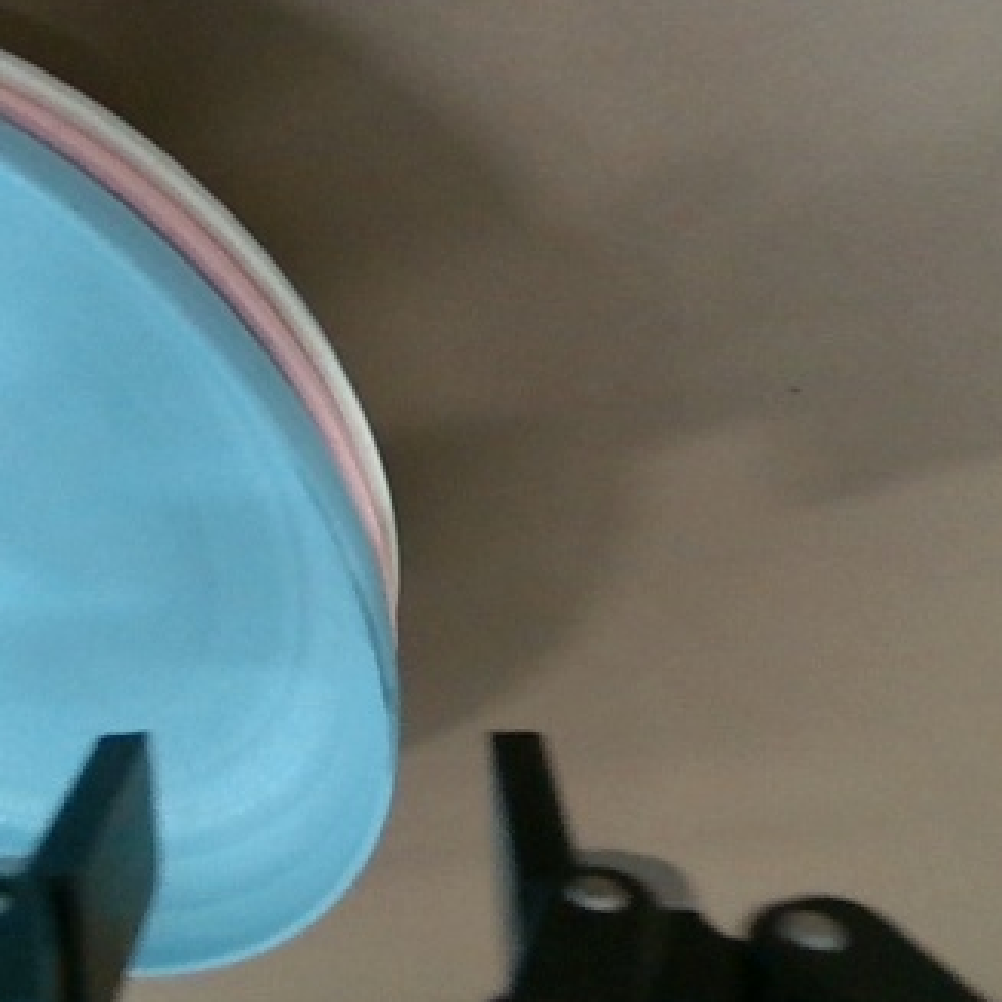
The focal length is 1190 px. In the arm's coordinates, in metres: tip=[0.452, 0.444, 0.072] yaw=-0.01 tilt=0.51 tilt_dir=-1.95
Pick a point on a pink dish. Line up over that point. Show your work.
Pink dish: at (280, 323)
Spot straight below the gripper: (405, 485)
Offset right in the image ≈ -0.010 m
Offset up in the image ≈ 0.057 m
Image right, in the arm's axes = (cos(yaw), sin(yaw)) = (cos(-0.01), sin(-0.01)) = (1.000, -0.010)
Image up, in the arm's axes = (-sin(yaw), cos(yaw)) = (0.010, 1.000)
Move = offset right × image right + offset up × image up = -0.010 × (1.000, -0.010) + 0.057 × (0.010, 1.000) = (-0.009, 0.057) m
Target = tip + move = (0.452, 0.444) + (-0.009, 0.057) = (0.443, 0.501) m
Distance to move = √((-0.009)² + 0.057²) = 0.058 m
Lined up before the move (within 0.02 m)? 0.058 ≥ 0.02, so no
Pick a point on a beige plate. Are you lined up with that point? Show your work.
Beige plate: at (378, 504)
Spot straight below the gripper: (405, 485)
Offset right in the image ≈ 0.003 m
Offset up in the image ≈ 0.027 m
Image right, in the arm's axes = (cos(yaw), sin(yaw)) = (cos(-0.01), sin(-0.01)) = (1.000, -0.010)
Image up, in the arm's axes = (-sin(yaw), cos(yaw)) = (0.010, 1.000)
Move = offset right × image right + offset up × image up = 0.003 × (1.000, -0.010) + 0.027 × (0.010, 1.000) = (0.003, 0.027) m
Target = tip + move = (0.452, 0.444) + (0.003, 0.027) = (0.455, 0.471) m
Distance to move = √(0.003² + 0.027²) = 0.027 m
Lined up (within 0.02 m)? 0.027 ≥ 0.02, so no
